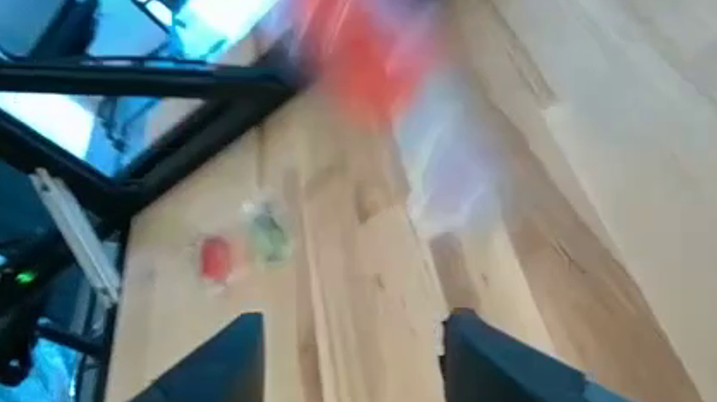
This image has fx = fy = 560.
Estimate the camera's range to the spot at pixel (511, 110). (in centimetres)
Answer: Roughly 35.4 cm
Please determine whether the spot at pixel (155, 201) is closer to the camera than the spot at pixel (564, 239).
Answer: No
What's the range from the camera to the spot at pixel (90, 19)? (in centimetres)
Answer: Roughly 286.9 cm
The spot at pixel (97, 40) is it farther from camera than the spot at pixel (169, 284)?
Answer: Yes
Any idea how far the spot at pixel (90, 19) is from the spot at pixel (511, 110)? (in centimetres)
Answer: Roughly 306.4 cm
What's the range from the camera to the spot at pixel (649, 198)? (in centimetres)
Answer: Roughly 27.5 cm
